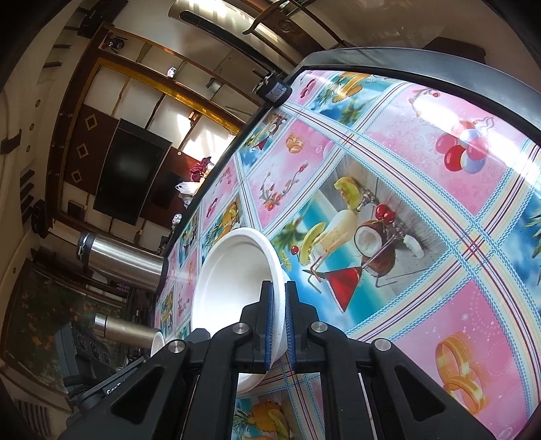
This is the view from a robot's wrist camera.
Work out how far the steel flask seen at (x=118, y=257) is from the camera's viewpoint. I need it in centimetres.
47.3 centimetres
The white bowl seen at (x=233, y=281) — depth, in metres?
0.188 metres
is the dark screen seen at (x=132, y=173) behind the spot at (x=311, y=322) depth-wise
Yes
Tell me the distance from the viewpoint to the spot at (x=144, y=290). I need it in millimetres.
537 millimetres
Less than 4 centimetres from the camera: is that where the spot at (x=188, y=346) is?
No
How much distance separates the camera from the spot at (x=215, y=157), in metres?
2.208 metres
